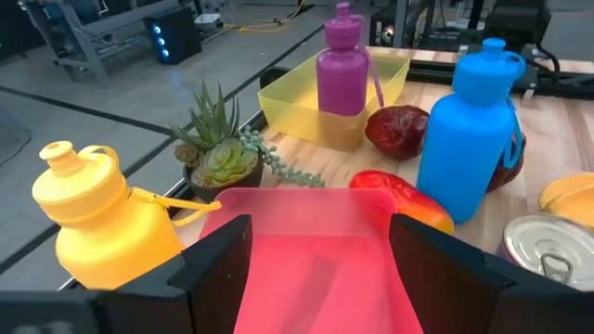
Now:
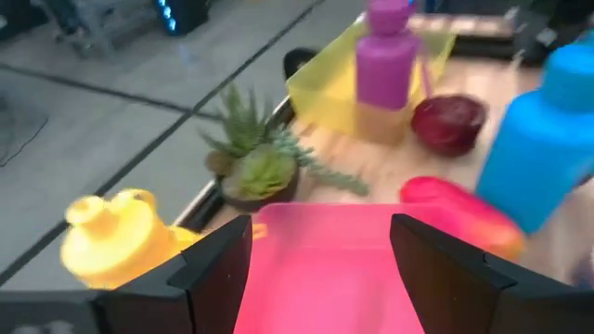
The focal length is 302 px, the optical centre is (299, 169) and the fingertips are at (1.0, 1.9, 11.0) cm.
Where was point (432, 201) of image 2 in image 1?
[375, 189]
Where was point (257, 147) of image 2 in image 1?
[223, 141]
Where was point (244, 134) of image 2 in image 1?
[212, 129]
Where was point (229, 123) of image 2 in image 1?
[199, 120]
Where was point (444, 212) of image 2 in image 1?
[382, 196]
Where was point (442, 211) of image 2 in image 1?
[381, 195]
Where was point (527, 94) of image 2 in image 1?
[449, 96]
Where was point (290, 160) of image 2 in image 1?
[254, 155]
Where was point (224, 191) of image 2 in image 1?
[192, 182]
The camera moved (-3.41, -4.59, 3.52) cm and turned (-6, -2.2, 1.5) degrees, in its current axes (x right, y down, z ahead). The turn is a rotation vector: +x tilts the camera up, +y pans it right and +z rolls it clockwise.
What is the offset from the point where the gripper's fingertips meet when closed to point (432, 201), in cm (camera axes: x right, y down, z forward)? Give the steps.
Same point in image 1: (375, 189)
Lens distortion: small
With the camera's turn undone = (375, 189) rotated by (6, 2.2, -1.5) degrees = (387, 155)
Disparity in y = 155 - 201 = -46 px
Pixels from centre = 155 - 169 = -14 px
Depth = (focal length * move down - pixels from centre * move ahead) / disparity = (302 * (-4.59) - (-14) * 3.52) / (-46) = (-1386.18 - (-49.28)) / (-46) = -1336.9 / (-46) = 29.1 cm
Right of the camera: about 13.0 cm
Down from the camera: about 3.1 cm
Offset = (right, down, depth) - fingertips = (13.0, 3.1, 29.1) - (1.0, 1.9, 11.0) = (12.0, 1.2, 18.1) cm
Would closing now pinch that exact spot? no
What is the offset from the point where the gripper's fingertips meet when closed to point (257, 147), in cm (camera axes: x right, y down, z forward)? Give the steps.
Same point in image 1: (223, 141)
Lens distortion: small
With the camera's turn undone = (223, 141) rotated by (6, 2.2, -1.5) degrees = (233, 111)
Disparity in y = 111 - 147 = -36 px
Pixels from centre = 111 - 169 = -58 px
Depth = (focal length * move down - pixels from centre * move ahead) / disparity = (302 * (-4.59) - (-58) * 3.52) / (-36) = (-1386.18 - (-204.16)) / (-36) = -1182.02 / (-36) = 32.8 cm
Right of the camera = (x - centre x) * depth / focal length = (257 - 299) * 32.8 / 302 = -4.6 cm
Down from the camera = (y - centre y) * depth / focal length = (147 - 169) * 32.8 / 302 = -2.4 cm
Offset = (right, down, depth) - fingertips = (-4.6, -2.4, 32.8) - (1.0, 1.9, 11.0) = (-5.6, -4.3, 21.8) cm
Would closing now pinch that exact spot? no
